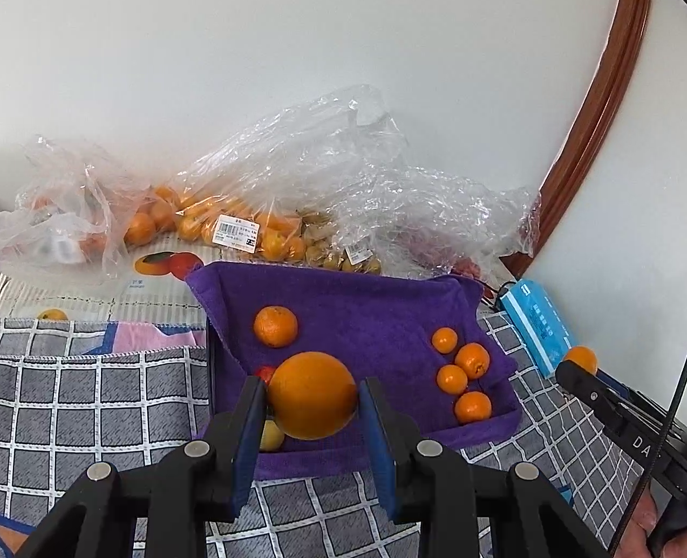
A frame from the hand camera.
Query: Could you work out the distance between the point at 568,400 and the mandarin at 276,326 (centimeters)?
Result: 45.1 cm
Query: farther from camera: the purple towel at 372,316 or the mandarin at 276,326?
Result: the purple towel
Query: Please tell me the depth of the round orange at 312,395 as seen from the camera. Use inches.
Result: 4.2 in
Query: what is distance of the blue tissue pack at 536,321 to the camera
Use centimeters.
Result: 45.0 cm
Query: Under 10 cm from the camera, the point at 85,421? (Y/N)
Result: N
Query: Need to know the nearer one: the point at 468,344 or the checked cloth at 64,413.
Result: the checked cloth at 64,413
